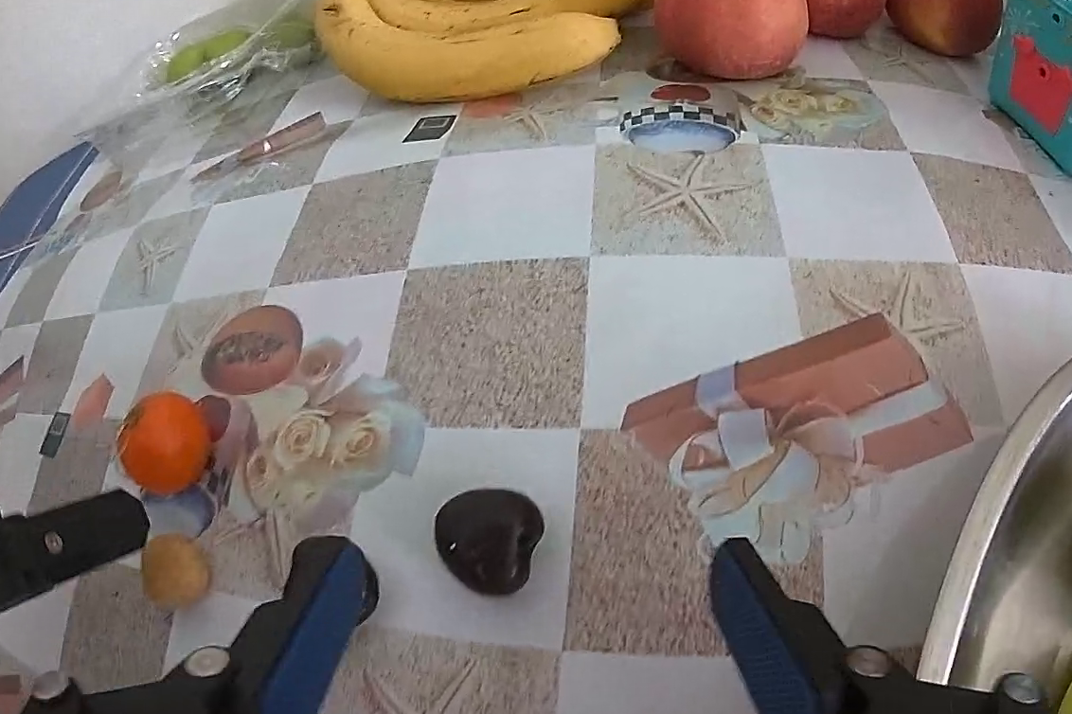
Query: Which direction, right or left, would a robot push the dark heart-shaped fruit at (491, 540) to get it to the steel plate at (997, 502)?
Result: right
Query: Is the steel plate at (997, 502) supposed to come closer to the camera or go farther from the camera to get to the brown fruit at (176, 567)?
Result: farther
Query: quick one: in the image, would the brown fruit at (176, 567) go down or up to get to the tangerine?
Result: up
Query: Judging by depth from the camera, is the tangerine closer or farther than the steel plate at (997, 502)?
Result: farther
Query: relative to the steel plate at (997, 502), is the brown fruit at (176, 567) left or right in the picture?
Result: left
